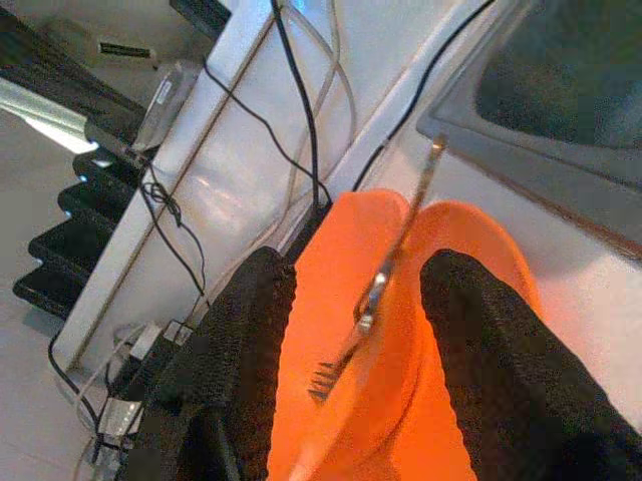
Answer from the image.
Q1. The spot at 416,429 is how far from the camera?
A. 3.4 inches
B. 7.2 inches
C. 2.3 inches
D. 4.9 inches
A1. B. 7.2 inches

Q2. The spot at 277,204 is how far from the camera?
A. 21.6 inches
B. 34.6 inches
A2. A. 21.6 inches

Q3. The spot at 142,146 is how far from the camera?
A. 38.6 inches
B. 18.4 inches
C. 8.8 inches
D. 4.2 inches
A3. B. 18.4 inches

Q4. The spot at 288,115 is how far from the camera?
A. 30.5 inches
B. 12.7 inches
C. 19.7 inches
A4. C. 19.7 inches

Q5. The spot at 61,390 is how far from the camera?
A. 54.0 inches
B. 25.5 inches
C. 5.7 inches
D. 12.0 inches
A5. B. 25.5 inches

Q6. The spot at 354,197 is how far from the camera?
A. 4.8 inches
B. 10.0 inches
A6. B. 10.0 inches

